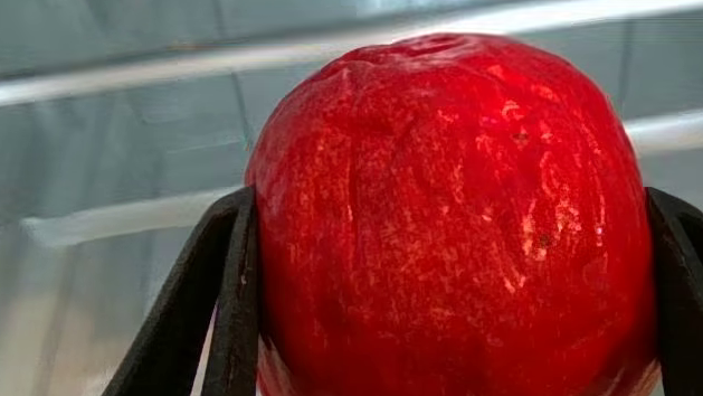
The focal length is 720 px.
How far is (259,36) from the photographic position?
25.2 centimetres

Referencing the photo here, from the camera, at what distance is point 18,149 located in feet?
1.00

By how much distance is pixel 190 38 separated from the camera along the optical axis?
0.25m

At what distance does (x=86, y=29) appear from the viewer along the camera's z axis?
0.25 meters

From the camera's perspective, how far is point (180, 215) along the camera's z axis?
345 mm

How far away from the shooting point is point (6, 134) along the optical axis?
0.30 meters

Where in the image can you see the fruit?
(449, 243)

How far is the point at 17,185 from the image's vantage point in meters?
0.32
